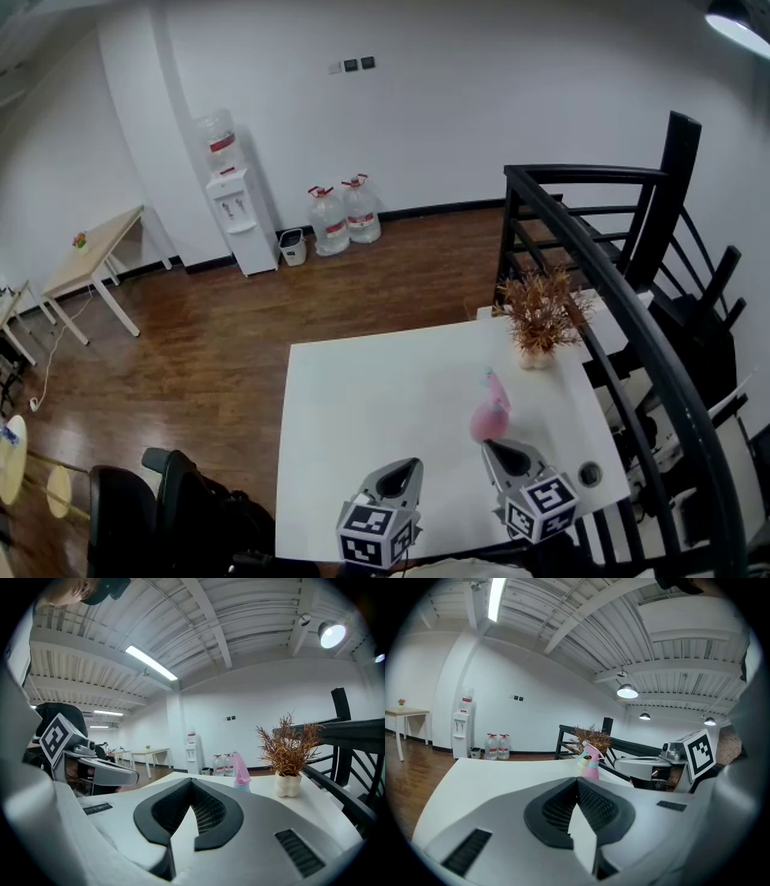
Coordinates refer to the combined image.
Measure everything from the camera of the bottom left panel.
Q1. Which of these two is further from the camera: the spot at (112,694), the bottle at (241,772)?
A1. the spot at (112,694)

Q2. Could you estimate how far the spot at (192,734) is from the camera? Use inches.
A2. around 89.1 inches

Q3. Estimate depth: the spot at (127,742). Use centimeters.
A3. around 460.6 centimeters

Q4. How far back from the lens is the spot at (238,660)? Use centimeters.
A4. around 198.0 centimeters

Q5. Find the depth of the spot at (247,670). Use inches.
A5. around 74.8 inches

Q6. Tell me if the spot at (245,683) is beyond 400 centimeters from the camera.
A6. no

